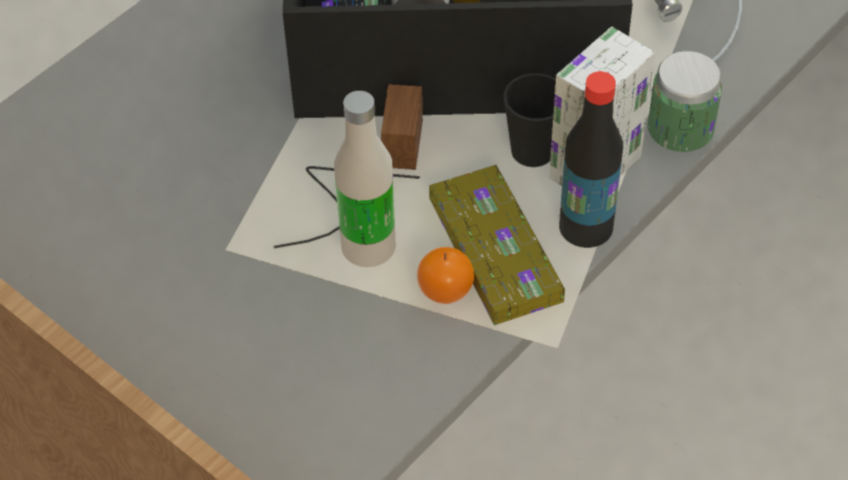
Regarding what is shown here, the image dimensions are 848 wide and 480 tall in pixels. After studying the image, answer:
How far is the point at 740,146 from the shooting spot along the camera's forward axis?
312.6 centimetres

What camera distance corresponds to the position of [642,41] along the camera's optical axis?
6.514 feet

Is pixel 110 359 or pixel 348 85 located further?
pixel 348 85

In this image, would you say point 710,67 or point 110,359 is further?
point 710,67

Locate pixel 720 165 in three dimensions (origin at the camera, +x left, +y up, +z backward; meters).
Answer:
(-0.558, 0.140, -3.098)

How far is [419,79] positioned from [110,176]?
1.207ft

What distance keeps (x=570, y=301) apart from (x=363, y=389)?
0.243 meters

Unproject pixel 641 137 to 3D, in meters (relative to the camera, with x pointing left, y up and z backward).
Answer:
(-0.244, 0.115, -1.842)

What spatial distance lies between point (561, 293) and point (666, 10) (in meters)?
0.442

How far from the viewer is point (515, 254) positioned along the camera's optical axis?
1758mm

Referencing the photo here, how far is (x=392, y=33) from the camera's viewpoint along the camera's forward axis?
1.810 meters

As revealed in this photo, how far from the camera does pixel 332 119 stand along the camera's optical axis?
1.915m

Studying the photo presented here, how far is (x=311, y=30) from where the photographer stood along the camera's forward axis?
1804 millimetres

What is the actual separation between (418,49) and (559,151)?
194 mm

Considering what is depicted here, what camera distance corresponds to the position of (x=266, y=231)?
181.5 cm

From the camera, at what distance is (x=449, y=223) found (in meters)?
1.786

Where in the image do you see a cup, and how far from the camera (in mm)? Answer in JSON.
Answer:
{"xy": [530, 118], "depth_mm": 1790}
